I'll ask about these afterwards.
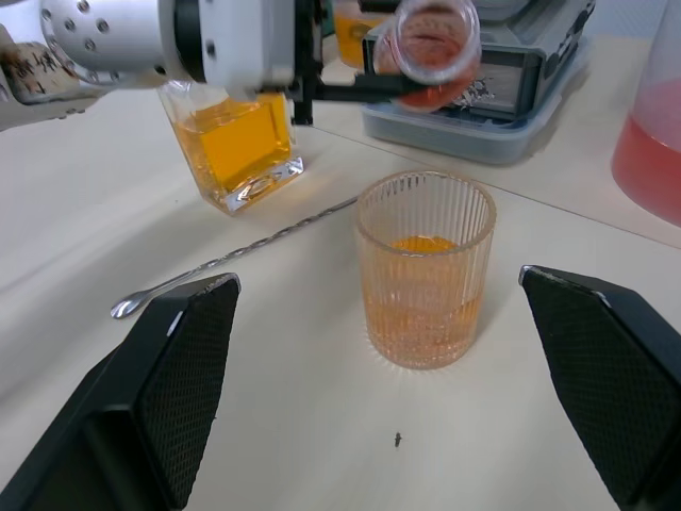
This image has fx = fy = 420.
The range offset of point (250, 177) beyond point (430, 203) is 12.5 centimetres.
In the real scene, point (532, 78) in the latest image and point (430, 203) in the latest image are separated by 19.2 centimetres, point to point.
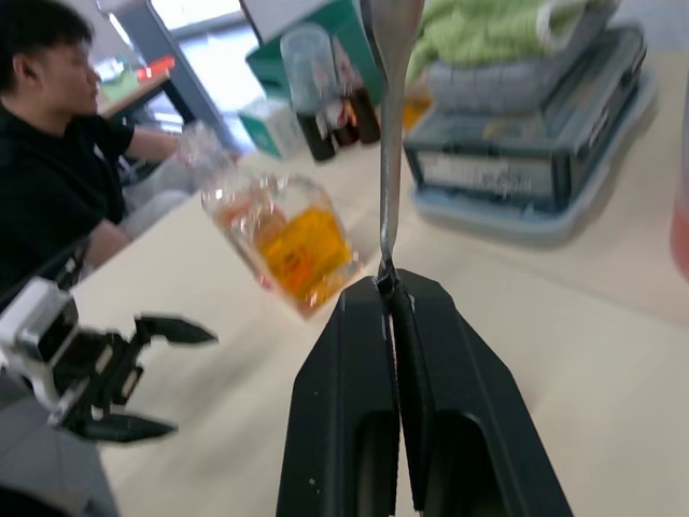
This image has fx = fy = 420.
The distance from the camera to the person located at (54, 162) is 89.2 centimetres.
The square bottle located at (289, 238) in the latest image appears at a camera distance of 39.3 centimetres.
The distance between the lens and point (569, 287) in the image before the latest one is 8.3 centimetres.
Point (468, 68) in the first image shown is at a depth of 22.3 centimetres.
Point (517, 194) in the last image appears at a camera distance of 39.3 centimetres.
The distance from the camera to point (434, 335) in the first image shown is 22.1 centimetres.
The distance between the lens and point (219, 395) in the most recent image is 40.3 centimetres.
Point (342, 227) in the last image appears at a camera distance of 42.0 centimetres.
